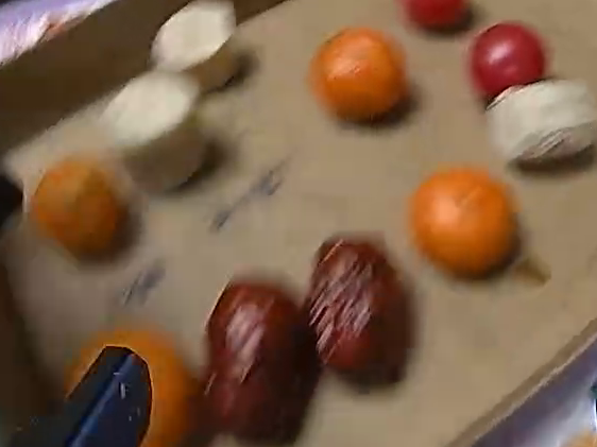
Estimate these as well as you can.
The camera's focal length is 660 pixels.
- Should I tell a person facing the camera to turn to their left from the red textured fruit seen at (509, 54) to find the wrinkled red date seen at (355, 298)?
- No
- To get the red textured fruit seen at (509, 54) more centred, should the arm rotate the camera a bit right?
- Yes
